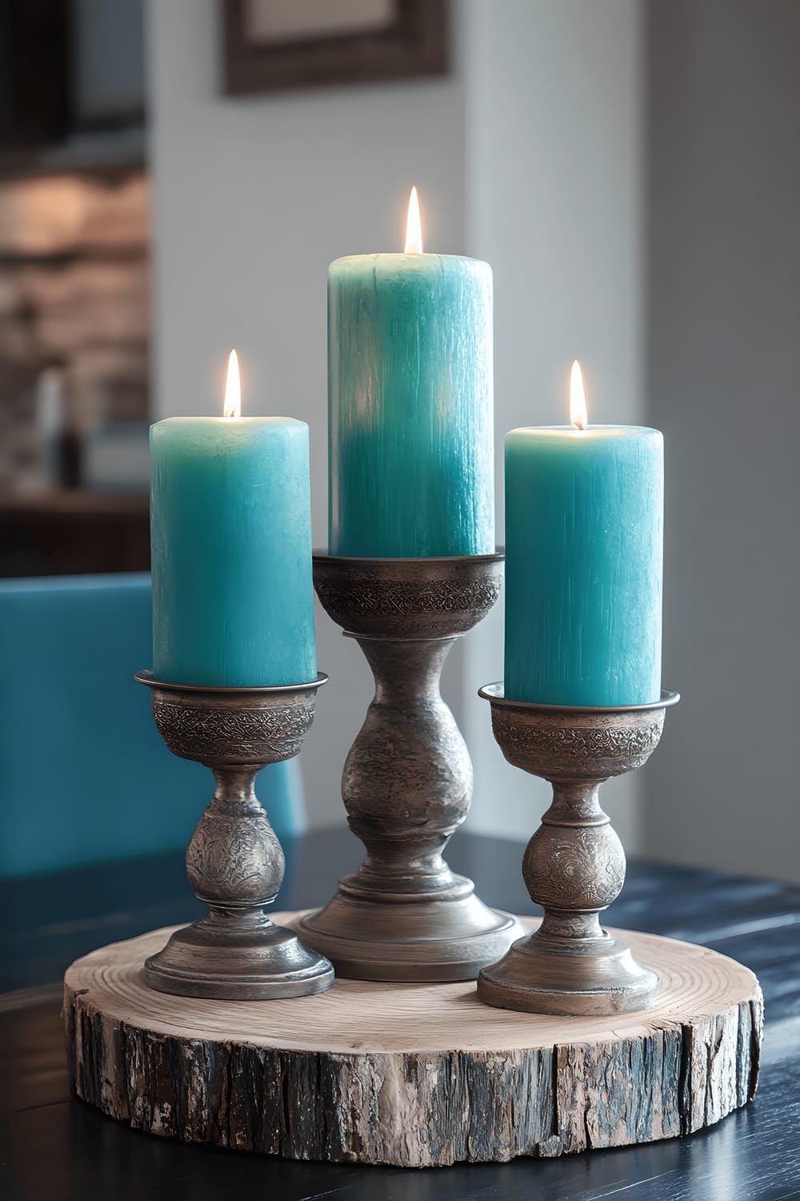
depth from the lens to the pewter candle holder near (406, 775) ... 120 cm
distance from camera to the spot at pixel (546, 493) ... 110 cm
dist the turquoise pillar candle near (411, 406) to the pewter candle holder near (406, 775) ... 18 cm
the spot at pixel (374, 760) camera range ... 121 cm
